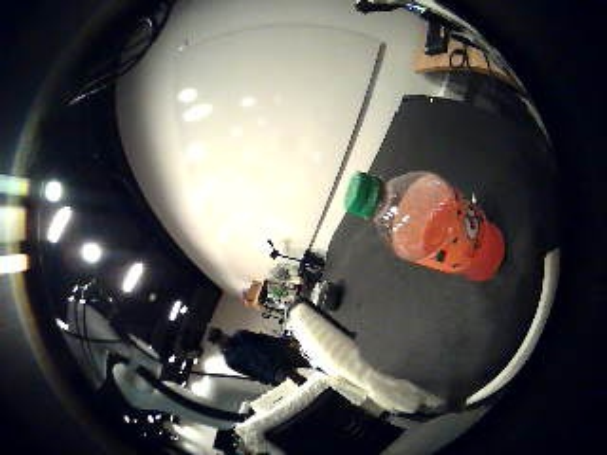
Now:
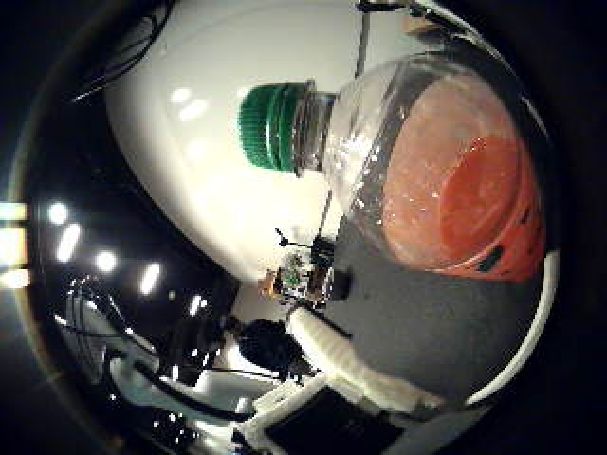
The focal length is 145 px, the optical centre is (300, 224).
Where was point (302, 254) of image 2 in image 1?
[290, 268]
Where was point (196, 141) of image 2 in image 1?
[200, 144]
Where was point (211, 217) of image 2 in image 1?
[202, 221]
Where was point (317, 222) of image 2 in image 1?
[309, 237]
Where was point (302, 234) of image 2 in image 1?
[292, 247]
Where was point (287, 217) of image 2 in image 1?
[280, 228]
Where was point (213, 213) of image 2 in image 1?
[205, 218]
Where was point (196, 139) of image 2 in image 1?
[200, 143]
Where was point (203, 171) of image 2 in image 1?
[202, 175]
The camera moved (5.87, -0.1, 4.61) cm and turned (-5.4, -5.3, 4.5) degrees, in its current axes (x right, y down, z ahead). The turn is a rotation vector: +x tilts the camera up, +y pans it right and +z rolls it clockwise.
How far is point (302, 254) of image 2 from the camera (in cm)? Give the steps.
Match in image 1: (290, 268)
Lens distortion: small
Without the rotation = (290, 268) rotated by (5.4, 5.3, -4.5) degrees = (306, 254)
Shift in x = 306 − 302 = 4 px, too small to triangulate
Depth ≈ 196.2 cm
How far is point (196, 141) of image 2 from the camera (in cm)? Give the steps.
Match in image 1: (200, 144)
Lens distortion: too large to triangulate
Depth ≈ 92.8 cm
